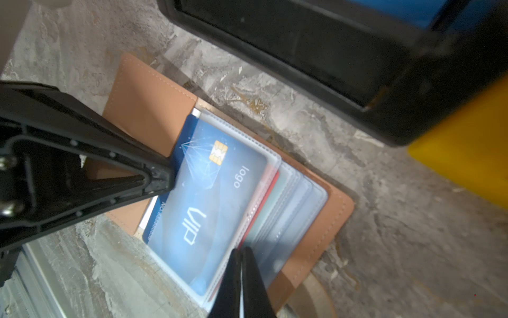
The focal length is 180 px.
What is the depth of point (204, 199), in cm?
10.1
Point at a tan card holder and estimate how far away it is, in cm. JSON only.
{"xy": [149, 106], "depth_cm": 11.5}
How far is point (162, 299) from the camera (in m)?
0.129
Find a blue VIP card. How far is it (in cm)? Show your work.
Pixel: (196, 216)
Edge pixels: (171, 268), (229, 135)
Size in pixels = sqrt((229 - 171)^2 + (268 - 135)^2) = 145 px
Real size ≈ 8.5 cm
Depth = focal length * real size / size in pixels = 180 * 8.5 / 145 = 10.6 cm
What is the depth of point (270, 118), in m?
0.100
